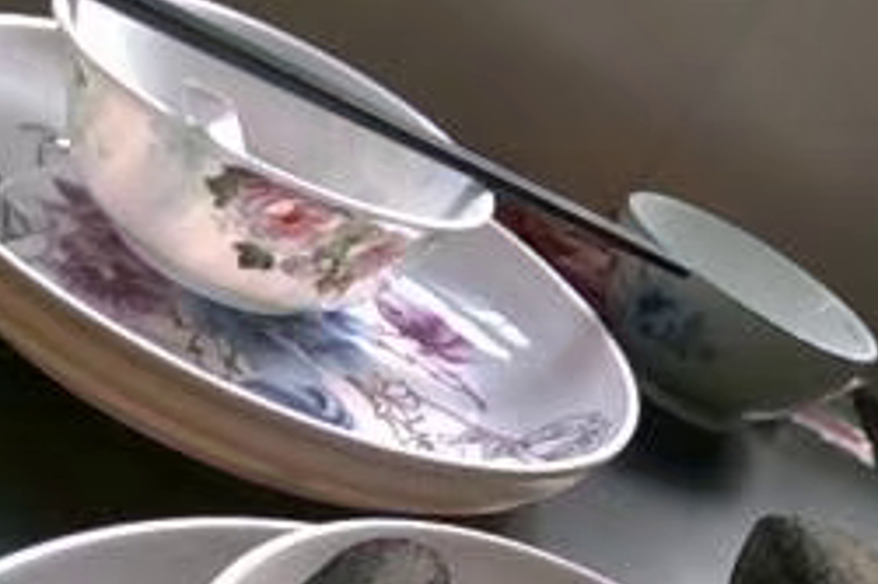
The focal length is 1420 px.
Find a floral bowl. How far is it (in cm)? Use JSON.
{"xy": [271, 208], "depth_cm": 35.0}
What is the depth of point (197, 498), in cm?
31.8
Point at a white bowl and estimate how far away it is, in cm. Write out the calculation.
Pixel: (736, 340)
Edge pixels: (614, 274), (846, 389)
Size in the image = sqrt((846 - 614)**2 + (389 - 274)**2) = 259 px
Actual size ~ 9.2 cm
Distance = focal length * actual size / size in the image = 1420 * 9.2 / 259 = 50.4 cm
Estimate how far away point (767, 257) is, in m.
0.57
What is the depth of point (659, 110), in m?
0.65
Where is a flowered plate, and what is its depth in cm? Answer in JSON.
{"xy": [466, 393], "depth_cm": 42.2}
